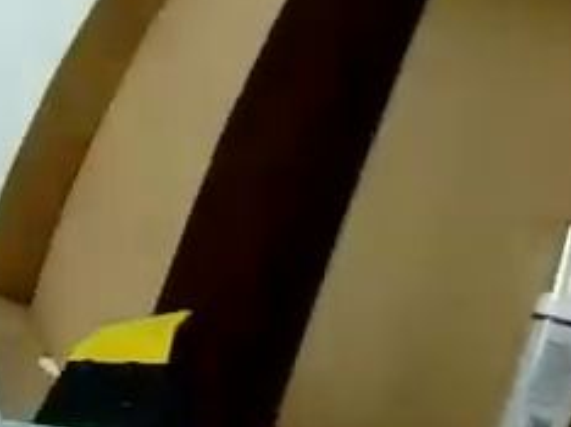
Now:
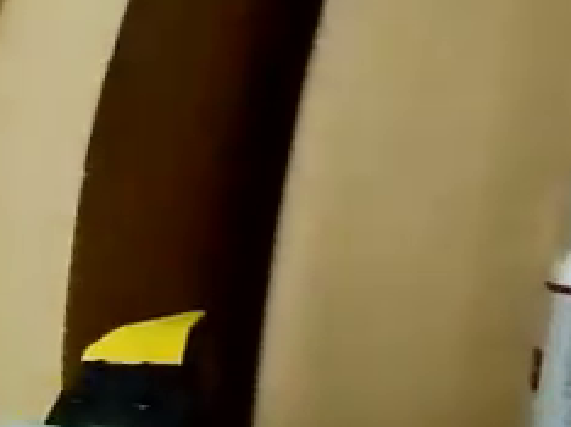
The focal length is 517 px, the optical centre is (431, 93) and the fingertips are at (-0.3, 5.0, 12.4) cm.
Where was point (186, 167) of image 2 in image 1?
[272, 193]
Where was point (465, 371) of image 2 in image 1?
[459, 375]
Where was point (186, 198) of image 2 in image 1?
[268, 215]
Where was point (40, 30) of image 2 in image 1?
[173, 80]
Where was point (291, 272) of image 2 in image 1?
[338, 281]
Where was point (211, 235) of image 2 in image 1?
[281, 245]
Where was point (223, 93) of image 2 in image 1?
[306, 146]
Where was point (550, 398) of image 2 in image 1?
[517, 403]
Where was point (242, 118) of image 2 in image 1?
[318, 166]
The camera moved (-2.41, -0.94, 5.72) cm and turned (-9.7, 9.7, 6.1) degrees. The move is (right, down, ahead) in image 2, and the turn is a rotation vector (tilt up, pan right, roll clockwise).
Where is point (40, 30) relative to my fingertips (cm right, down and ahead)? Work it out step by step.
Match in image 1: (173, 80)
Lens distortion: too large to triangulate
Depth ≈ 12.9 cm
Right of the camera ≈ -12.5 cm
Down from the camera ≈ -2.0 cm
From the fingertips = (right, down, depth) - fingertips = (-12.5, -2.0, 12.9) - (-0.3, 5.0, 12.4) = (-12.2, -7.0, 0.5) cm
Between the fingers? no
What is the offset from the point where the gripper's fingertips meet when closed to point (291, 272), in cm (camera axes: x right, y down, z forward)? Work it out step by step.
Match in image 1: (338, 281)
Lens distortion: significant, but it mostly cancels in the depth
Without the rotation = (338, 281) rotated by (9.7, -9.7, -6.1) degrees = (267, 206)
Parallax in y = 206 - 272 = -66 px
Pixels from centre = 206 - 93 = 113 px
Depth = (focal length × move down - pixels from centre × move ahead) / parallax = (517 × (-0.94) - 113 × 5.72) / (-66) = (-485.98 - 646.36) / (-66) = -1132.34 / (-66) = 17.2 cm
Right of the camera ≈ -5.0 cm
Down from the camera ≈ 6.3 cm
From the fingertips = (right, down, depth) - fingertips = (-5.0, 6.3, 17.2) - (-0.3, 5.0, 12.4) = (-4.7, 1.3, 4.8) cm
Between the fingers? no
